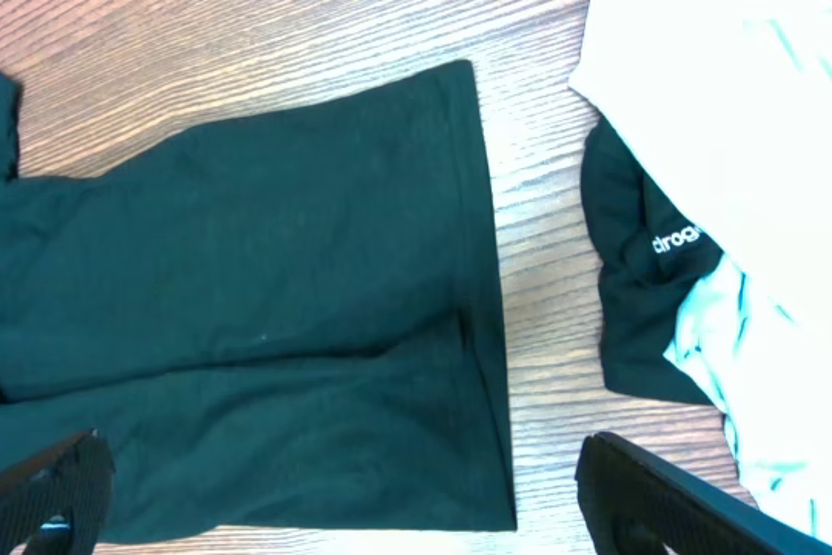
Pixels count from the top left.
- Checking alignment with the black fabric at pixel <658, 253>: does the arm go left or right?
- Right!
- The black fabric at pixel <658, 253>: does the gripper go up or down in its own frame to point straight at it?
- Shift down.
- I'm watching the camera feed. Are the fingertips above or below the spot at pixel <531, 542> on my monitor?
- In the photo, the fingertips are above the spot at pixel <531, 542>.
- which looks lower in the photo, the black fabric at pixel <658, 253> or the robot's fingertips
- The robot's fingertips are lower in the photo.
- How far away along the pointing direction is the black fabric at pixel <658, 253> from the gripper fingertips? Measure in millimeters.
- About 190 millimeters along the axis.
